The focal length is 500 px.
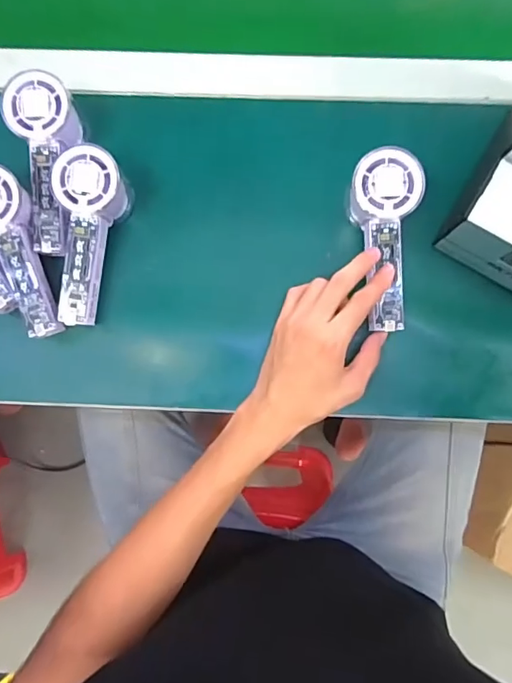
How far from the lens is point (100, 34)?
99.8 centimetres

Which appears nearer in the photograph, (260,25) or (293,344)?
(293,344)

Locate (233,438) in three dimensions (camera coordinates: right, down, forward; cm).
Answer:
(-1.9, 8.2, 41.4)

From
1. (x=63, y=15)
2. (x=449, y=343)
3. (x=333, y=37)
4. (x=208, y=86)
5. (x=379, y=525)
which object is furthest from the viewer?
(x=333, y=37)

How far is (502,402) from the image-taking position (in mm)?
457

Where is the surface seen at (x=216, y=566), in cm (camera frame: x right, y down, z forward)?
(-3.5, 19.5, 42.2)

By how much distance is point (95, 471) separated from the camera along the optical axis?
639mm

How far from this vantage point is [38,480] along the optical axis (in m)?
1.25

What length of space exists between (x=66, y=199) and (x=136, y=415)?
0.32 metres

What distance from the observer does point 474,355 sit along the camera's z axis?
456 mm

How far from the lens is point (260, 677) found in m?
0.29

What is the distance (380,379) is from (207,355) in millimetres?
161

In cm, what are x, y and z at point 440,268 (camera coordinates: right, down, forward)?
(16.6, -6.5, 45.6)

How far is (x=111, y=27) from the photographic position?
1010 millimetres

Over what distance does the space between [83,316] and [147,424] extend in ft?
0.82

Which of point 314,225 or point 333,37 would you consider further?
point 333,37

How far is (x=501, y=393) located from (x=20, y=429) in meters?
1.10

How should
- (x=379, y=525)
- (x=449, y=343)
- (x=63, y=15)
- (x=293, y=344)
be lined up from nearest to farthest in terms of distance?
(x=293, y=344) → (x=449, y=343) → (x=379, y=525) → (x=63, y=15)

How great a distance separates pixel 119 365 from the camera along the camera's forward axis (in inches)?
18.43

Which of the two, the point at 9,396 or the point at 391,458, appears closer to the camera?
the point at 9,396

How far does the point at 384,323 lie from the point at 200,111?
0.27 meters

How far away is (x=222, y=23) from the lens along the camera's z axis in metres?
1.12

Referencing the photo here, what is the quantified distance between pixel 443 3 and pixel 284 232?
898mm
